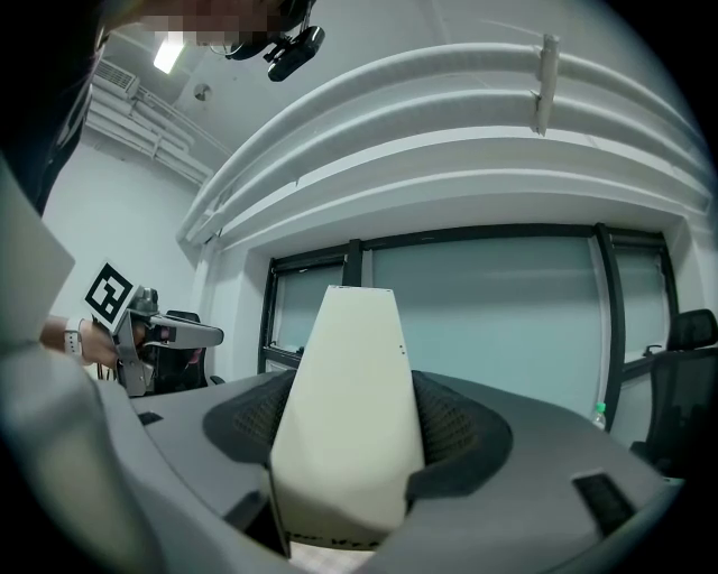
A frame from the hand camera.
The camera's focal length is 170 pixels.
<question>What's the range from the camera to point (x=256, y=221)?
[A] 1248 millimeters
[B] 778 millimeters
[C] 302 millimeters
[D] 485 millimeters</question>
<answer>A</answer>
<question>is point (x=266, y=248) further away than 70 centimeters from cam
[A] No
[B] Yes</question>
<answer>B</answer>
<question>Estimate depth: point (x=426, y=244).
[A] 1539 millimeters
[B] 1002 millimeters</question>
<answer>B</answer>
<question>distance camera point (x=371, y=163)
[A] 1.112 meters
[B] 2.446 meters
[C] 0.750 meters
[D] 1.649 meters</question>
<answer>C</answer>
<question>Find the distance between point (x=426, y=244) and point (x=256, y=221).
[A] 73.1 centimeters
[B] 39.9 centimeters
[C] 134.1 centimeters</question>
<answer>C</answer>
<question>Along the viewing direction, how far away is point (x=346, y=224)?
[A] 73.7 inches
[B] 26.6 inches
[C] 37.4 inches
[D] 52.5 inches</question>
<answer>C</answer>
